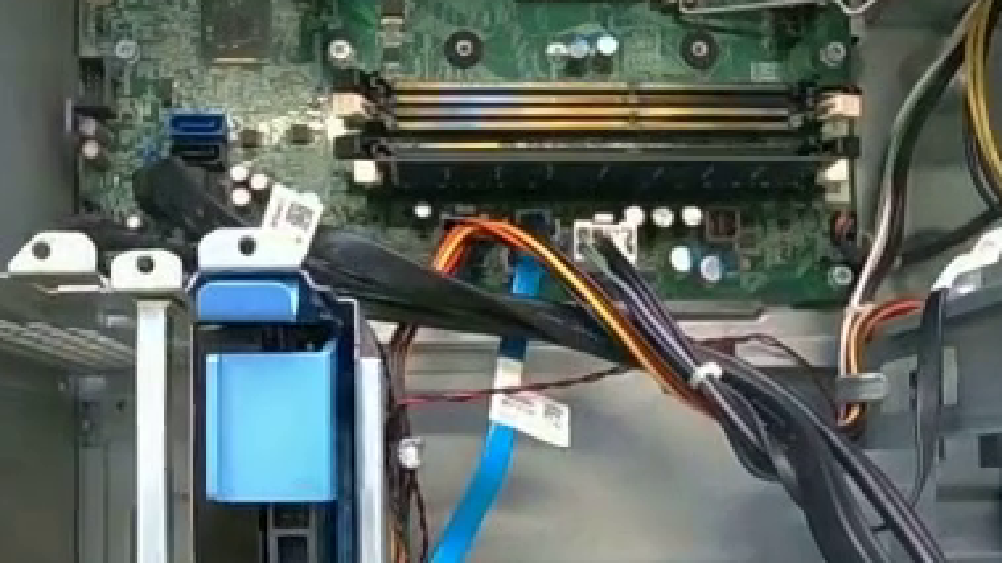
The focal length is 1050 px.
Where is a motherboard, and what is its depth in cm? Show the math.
Pixel: (389, 3)
Endpoints: (80, 50), (852, 50)
Size in the image = 852 - 80 = 772 px
True size ≈ 24.3 cm
Depth = focal length · true size / size in the image = 1050 · 24.3 / 772 = 33.1 cm
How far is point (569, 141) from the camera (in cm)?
32.7
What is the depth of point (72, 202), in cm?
31.5
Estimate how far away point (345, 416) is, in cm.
19.4
